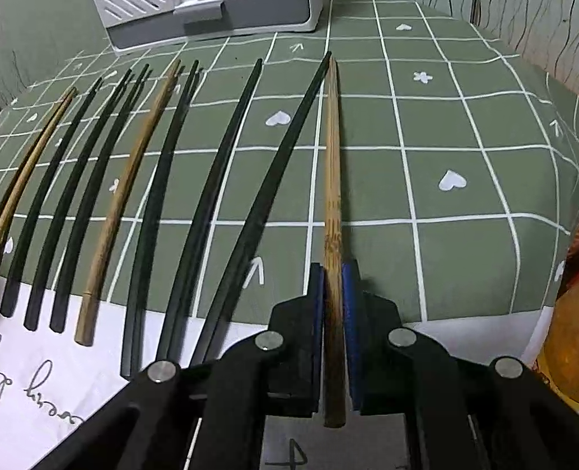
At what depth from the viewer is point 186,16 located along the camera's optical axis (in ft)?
0.895

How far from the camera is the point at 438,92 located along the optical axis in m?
0.202

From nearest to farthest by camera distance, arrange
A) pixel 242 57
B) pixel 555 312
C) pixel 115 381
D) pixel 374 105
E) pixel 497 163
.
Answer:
pixel 115 381 → pixel 497 163 → pixel 374 105 → pixel 242 57 → pixel 555 312

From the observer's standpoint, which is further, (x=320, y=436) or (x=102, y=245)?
(x=102, y=245)

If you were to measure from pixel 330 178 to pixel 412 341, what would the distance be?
10.4 centimetres

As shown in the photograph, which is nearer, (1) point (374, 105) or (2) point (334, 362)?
(2) point (334, 362)

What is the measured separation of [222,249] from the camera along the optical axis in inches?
6.36

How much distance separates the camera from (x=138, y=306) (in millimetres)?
151

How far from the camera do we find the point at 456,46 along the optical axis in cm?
23.6

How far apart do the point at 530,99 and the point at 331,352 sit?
0.208 metres

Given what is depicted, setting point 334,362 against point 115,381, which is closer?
point 334,362

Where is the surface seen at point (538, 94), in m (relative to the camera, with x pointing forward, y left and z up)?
(0.184, -0.178, 0.097)

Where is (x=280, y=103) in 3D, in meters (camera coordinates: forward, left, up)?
(0.214, 0.007, 0.085)

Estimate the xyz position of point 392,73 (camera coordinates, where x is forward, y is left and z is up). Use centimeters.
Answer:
(22.1, -7.4, 11.6)

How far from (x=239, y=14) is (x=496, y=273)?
298 mm

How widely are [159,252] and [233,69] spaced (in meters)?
0.167

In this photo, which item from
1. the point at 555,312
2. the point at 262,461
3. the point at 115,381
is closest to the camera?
the point at 262,461

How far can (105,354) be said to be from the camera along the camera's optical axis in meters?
0.139

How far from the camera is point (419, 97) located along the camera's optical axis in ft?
0.663

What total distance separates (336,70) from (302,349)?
21.1 centimetres

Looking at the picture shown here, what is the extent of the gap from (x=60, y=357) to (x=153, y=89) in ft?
0.711

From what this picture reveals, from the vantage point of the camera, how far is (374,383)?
2.88 inches

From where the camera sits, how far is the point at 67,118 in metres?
0.264
